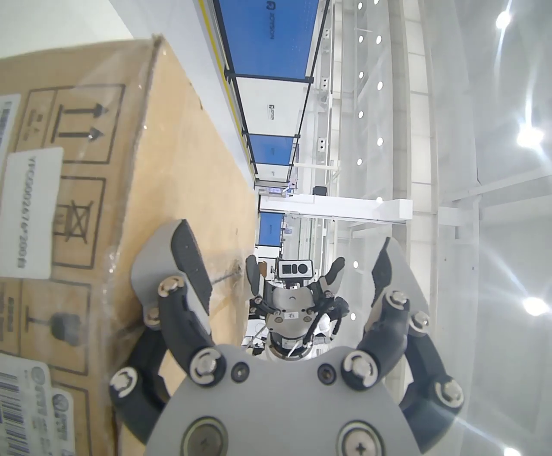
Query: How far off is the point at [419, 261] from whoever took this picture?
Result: 16.2 feet
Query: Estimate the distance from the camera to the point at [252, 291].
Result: 0.8 feet
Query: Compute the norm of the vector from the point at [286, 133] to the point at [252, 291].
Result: 13.3 feet
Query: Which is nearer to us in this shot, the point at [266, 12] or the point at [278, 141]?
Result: The point at [266, 12]
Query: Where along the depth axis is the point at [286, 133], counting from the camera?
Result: 12.6 feet
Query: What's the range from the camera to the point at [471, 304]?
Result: 12.8 feet
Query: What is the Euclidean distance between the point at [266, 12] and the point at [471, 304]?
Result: 18.8 feet
